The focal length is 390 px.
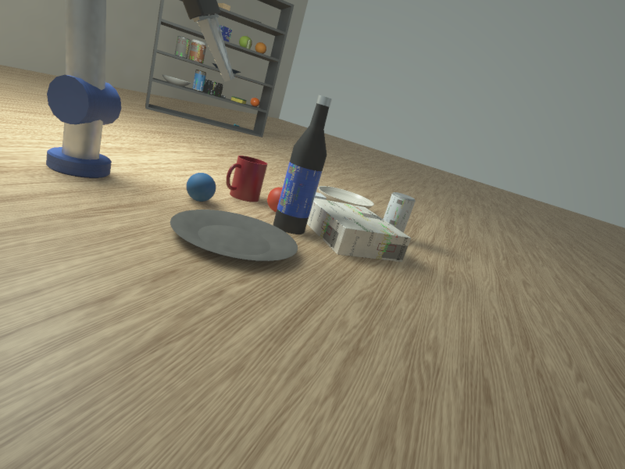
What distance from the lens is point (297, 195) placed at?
2.798ft

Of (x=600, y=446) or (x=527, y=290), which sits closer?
(x=600, y=446)

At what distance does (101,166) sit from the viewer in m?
0.860

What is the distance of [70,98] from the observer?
0.788m

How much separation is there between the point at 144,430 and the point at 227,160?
128.0cm

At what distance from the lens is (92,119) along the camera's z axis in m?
0.824

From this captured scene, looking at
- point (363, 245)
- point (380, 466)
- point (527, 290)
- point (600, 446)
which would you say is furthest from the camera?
point (527, 290)

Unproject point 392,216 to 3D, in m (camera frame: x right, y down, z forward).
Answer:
(0.217, -0.048, 1.058)

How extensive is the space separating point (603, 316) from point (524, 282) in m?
0.185

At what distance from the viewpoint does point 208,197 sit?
89.6 cm

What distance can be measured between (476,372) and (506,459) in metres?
0.151

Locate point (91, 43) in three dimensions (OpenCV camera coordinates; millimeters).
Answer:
(-442, -383, 783)

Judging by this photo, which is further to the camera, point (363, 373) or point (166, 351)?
point (363, 373)

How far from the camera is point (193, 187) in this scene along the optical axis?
0.876 metres

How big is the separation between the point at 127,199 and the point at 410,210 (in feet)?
2.272

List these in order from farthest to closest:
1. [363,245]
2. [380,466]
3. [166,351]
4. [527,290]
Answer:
[527,290] → [363,245] → [166,351] → [380,466]

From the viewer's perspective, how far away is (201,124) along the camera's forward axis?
2362 millimetres

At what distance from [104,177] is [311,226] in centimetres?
48.7

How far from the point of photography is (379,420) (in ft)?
1.299

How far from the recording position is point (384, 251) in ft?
2.890

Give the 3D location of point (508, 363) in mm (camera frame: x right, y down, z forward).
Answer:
(296, 194, 591)

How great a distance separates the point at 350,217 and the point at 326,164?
1383 mm

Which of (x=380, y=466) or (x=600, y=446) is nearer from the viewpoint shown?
(x=380, y=466)
